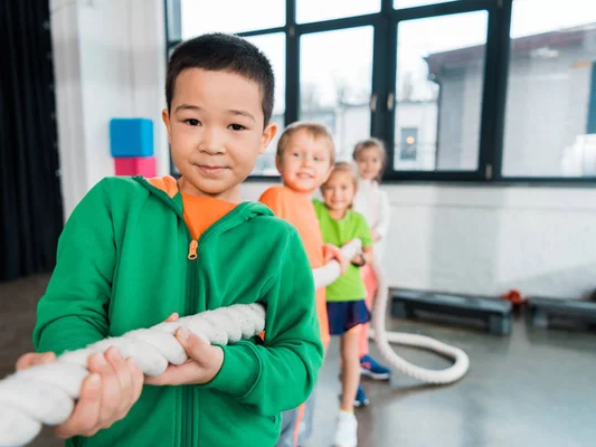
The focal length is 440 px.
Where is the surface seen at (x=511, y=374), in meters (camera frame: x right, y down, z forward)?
(1.07, 0.76, 2.22)

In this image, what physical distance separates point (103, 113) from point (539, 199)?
13.4ft

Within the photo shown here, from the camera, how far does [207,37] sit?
65 centimetres

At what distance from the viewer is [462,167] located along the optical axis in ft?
11.7

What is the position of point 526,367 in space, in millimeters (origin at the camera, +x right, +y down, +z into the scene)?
(1183, 746, 2308)

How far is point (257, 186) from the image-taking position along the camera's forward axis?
169 inches

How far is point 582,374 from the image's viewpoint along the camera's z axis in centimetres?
222

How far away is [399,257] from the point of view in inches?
146

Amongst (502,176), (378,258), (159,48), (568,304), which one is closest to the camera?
(378,258)

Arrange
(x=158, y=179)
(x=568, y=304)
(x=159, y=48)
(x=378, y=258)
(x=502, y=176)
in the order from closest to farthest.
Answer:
(x=158, y=179), (x=378, y=258), (x=568, y=304), (x=502, y=176), (x=159, y=48)

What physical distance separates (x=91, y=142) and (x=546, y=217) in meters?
4.09

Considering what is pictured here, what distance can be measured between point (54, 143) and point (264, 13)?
2461mm

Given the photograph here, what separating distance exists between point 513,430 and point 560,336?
1.26 m

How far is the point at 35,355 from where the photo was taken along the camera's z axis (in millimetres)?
465

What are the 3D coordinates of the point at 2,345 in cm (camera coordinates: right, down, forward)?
(-166, 69, 241)

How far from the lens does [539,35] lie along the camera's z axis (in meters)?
3.32

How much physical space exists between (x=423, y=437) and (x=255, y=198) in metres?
3.01

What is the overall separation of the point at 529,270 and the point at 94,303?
3416 mm

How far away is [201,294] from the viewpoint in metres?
0.63

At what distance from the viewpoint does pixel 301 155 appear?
138cm

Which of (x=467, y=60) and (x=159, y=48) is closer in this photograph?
(x=467, y=60)

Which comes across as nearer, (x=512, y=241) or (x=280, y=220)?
(x=280, y=220)
